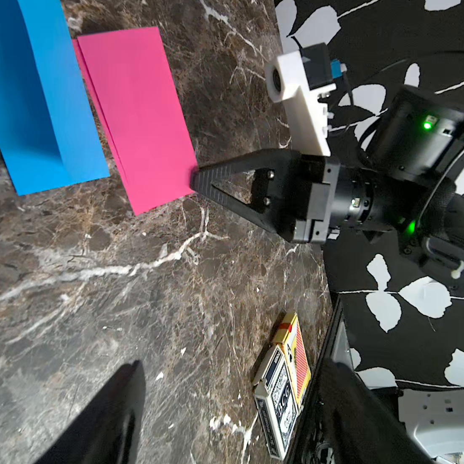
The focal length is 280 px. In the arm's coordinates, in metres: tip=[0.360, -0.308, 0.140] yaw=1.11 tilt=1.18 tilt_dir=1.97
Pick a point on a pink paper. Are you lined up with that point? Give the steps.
Pink paper: pixel (120, 57)
Spot straight below the gripper: (49, 349)
Error right in the picture ≈ 0.002 m
Error up in the picture ≈ 0.178 m
Picture right, in the arm's axes = (cos(yaw), sin(yaw)) = (cos(1.11), sin(1.11)) = (0.445, 0.896)
Picture up, in the arm's axes = (-sin(yaw), cos(yaw)) = (-0.896, 0.445)
Move = error right * picture right + error up * picture up = 0.002 * (0.445, 0.896) + 0.178 * (-0.896, 0.445) = (-0.159, 0.081) m
Target = tip + move = (0.360, -0.308) + (-0.159, 0.081) = (0.201, -0.227) m
Distance to move = sqrt((-0.159)^2 + 0.081^2) = 0.178 m
Lined up (within 0.02 m)? 0.178 >= 0.02, so no
